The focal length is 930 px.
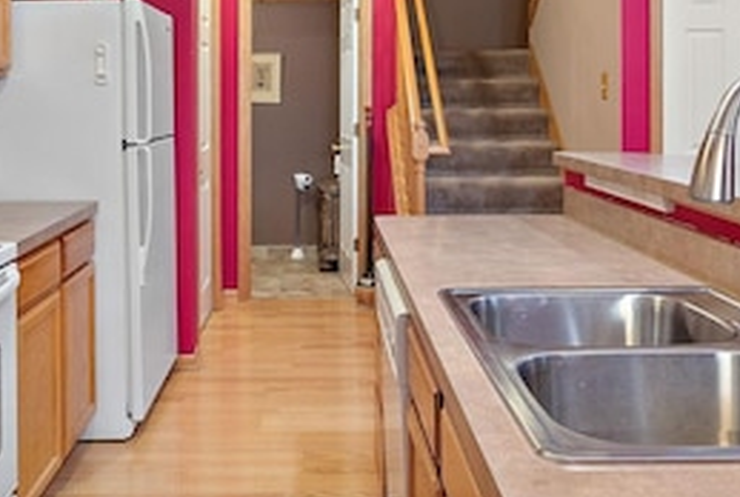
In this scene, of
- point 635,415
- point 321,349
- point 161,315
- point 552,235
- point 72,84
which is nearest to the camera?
point 635,415

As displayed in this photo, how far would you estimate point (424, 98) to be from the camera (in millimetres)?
6258

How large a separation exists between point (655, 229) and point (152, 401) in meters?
2.31

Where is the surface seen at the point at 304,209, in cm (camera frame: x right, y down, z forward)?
(-52, -31, 722)

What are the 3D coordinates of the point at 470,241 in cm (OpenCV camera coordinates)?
(24, -3, 238)

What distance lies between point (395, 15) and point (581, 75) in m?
1.10

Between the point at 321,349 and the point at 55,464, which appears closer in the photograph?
the point at 55,464

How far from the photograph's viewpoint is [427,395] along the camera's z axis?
156cm

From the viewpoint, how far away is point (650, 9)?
4586 millimetres

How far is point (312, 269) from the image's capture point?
669 cm

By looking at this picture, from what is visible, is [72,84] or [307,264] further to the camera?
[307,264]

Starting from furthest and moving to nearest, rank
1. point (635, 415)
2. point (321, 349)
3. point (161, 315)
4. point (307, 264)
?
point (307, 264), point (321, 349), point (161, 315), point (635, 415)

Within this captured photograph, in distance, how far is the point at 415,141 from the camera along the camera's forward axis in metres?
4.26

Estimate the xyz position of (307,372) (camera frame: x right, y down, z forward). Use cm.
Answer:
(-29, 54, 426)

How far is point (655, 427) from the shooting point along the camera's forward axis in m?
1.43

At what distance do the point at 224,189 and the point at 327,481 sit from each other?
2611 mm

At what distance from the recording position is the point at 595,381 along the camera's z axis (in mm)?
1442

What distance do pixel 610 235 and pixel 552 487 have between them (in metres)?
1.64

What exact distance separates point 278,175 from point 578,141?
265 cm

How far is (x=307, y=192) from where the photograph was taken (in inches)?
282

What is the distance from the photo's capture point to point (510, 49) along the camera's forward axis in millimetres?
7147

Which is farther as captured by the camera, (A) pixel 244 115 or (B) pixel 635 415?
(A) pixel 244 115

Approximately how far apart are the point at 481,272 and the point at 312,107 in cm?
536
